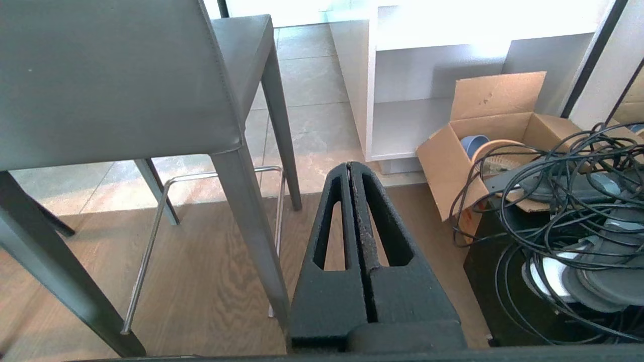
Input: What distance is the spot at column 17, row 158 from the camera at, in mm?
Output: 347 millimetres.
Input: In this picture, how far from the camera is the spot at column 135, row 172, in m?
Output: 1.213 metres.
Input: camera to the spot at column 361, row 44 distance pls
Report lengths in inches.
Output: 34.8 inches.
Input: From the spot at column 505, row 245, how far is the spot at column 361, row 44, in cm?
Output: 61.9 centimetres.
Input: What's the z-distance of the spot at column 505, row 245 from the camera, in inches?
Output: 23.8 inches.
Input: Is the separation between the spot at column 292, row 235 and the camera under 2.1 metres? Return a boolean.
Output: True
